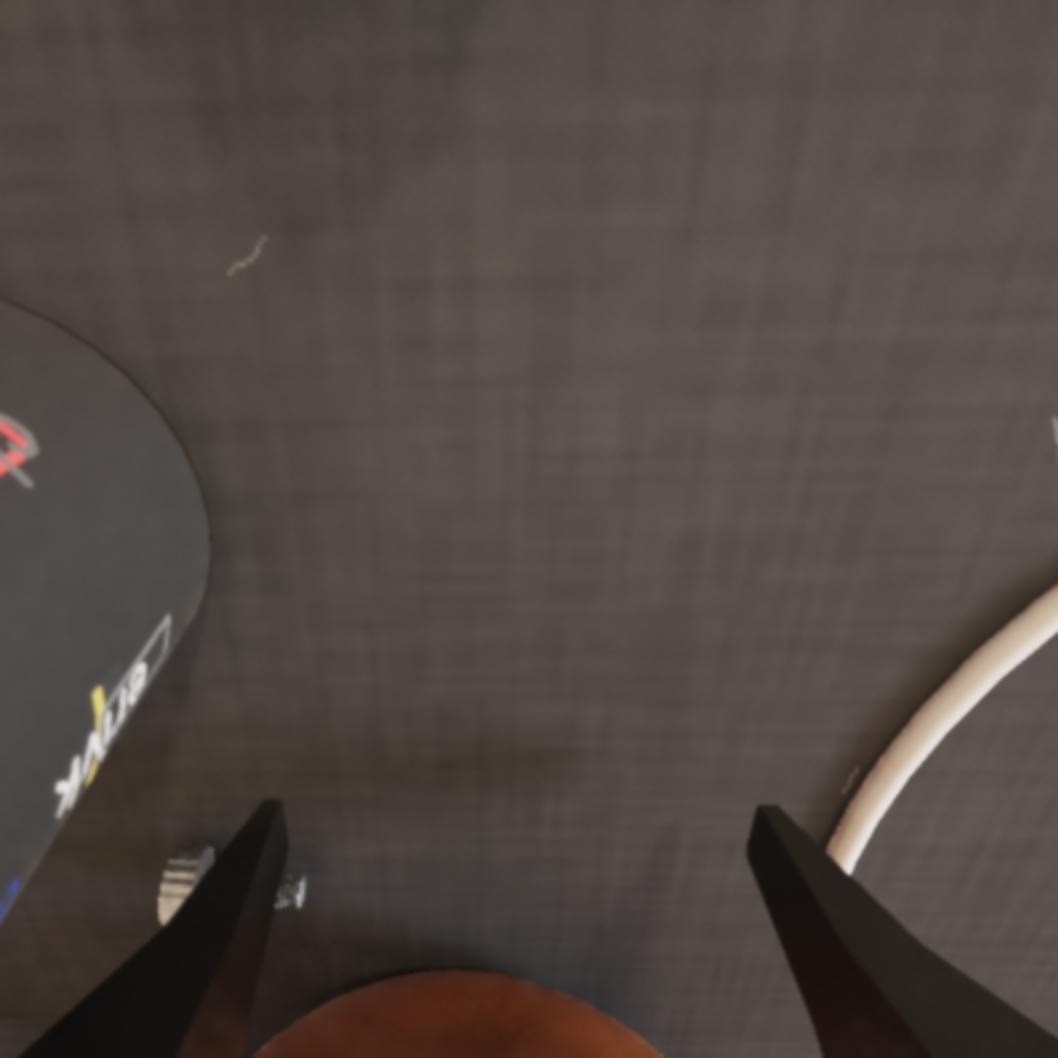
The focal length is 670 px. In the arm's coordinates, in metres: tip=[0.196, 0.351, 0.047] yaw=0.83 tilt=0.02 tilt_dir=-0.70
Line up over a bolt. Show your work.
Bolt: at (195, 865)
Where the gripper would land: (509, 751)
Offset right in the picture ≈ -0.060 m
Offset up in the picture ≈ -0.023 m
Picture right, in the arm's axes = (cos(yaw), sin(yaw)) = (cos(0.83), sin(0.83)) = (0.675, 0.738)
Picture up, in the arm's axes = (-sin(yaw), cos(yaw)) = (-0.738, 0.675)
Move = offset right × picture right + offset up × picture up = -0.060 × (0.675, 0.738) + (-0.023) × (-0.738, 0.675) = (-0.024, -0.060) m
Goal = tip + move = (0.196, 0.351) + (-0.024, -0.060) = (0.172, 0.291) m
Distance to move = √((-0.024)² + (-0.060)²) = 0.065 m
Lined up before moving (within 0.02 m)? 0.065 ≥ 0.02, so no
